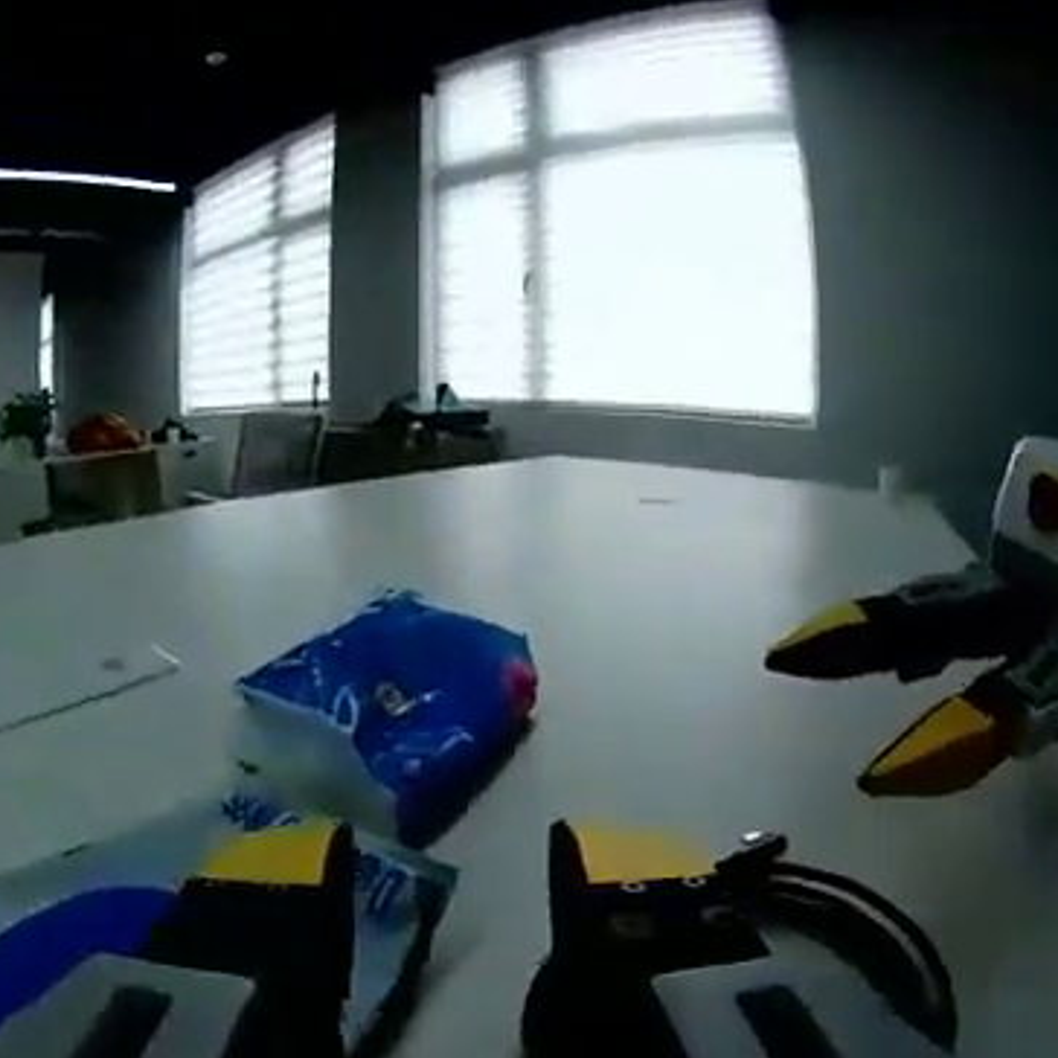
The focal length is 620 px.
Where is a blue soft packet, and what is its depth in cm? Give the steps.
Location: (428, 687)
Edges: (344, 625), (487, 774)
Span in the image = √((487 − 344)² + (774 − 625)²) = 207 px
True span ≈ 9.6 cm
Depth = focal length × true span / span in the image = 620 × 9.6 / 207 = 28.8 cm
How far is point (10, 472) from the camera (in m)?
2.300
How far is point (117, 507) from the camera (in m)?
2.766
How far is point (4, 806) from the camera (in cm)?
20.5
